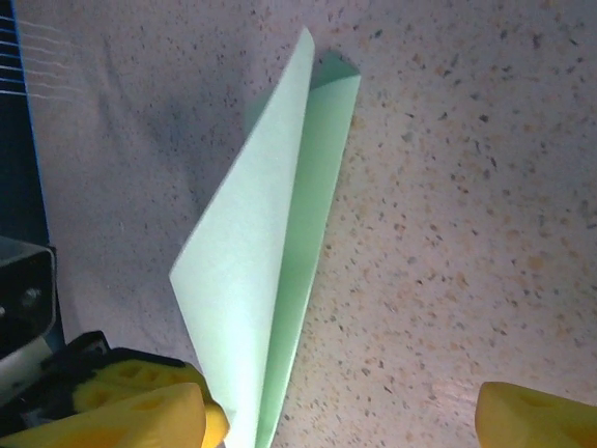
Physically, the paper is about 143 mm in length.
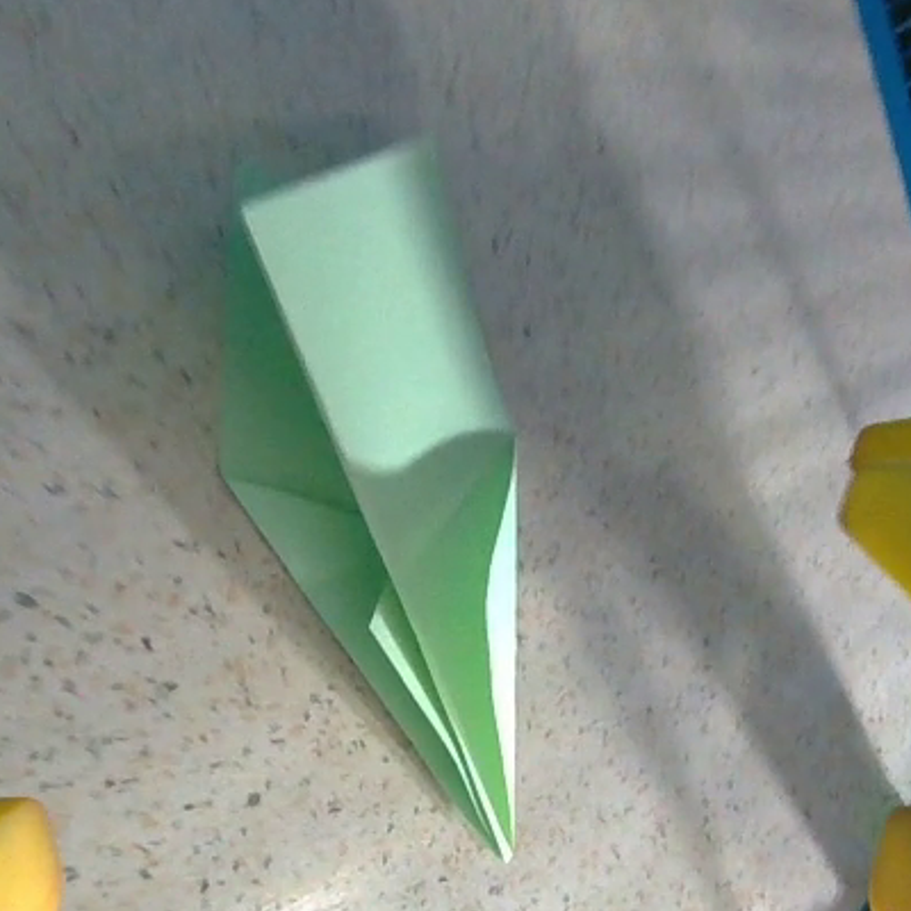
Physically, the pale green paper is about 178 mm in length.
